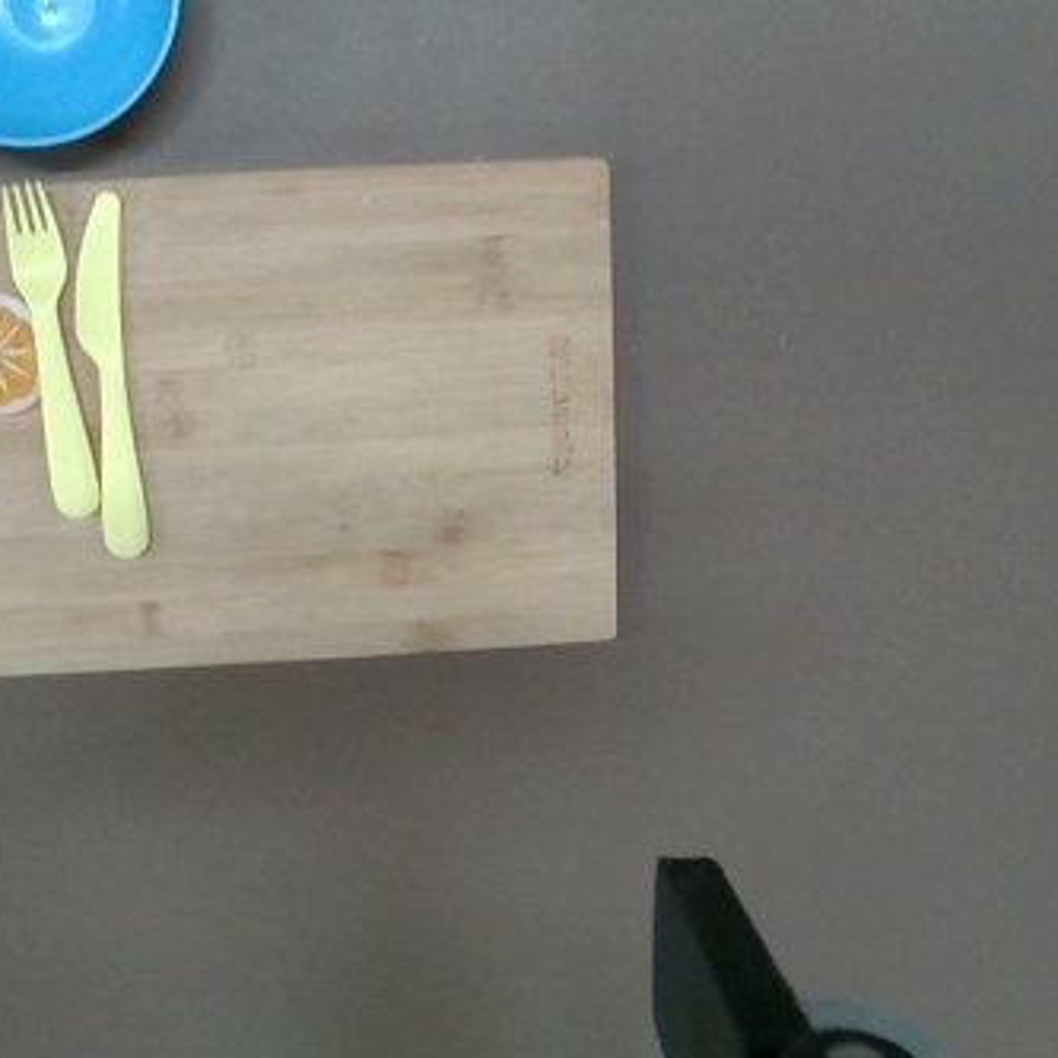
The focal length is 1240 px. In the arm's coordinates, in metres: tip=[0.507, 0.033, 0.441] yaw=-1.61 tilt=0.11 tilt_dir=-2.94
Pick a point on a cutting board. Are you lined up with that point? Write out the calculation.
Cutting board: pixel (373, 360)
Spot straight below the gripper: (326, 374)
Error right in the picture: about 0.023 m
Error up in the picture: about 0.006 m
Picture right, in the arm's axes = (cos(yaw), sin(yaw)) = (cos(-1.61), sin(-1.61)) = (-0.039, -0.999)
Picture up, in the arm's axes = (-sin(yaw), cos(yaw)) = (0.999, -0.039)
Move = error right * picture right + error up * picture up = 0.023 * (-0.039, -0.999) + 0.006 * (0.999, -0.039) = (0.005, -0.023) m
Target = tip + move = (0.507, 0.033) + (0.005, -0.023) = (0.512, 0.010) m
Length of the move = sqrt(0.005^2 + (-0.023)^2) = 0.024 m
Lined up (within 0.02 m)? 0.024 >= 0.02, so no
